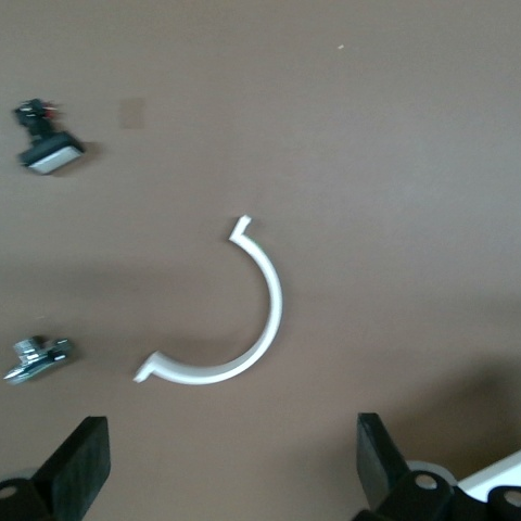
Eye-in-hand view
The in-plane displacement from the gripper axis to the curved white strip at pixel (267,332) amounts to 0.016m to the right and 0.028m down.
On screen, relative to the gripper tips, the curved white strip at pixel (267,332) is higher.
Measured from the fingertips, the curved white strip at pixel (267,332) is 0.258m away.
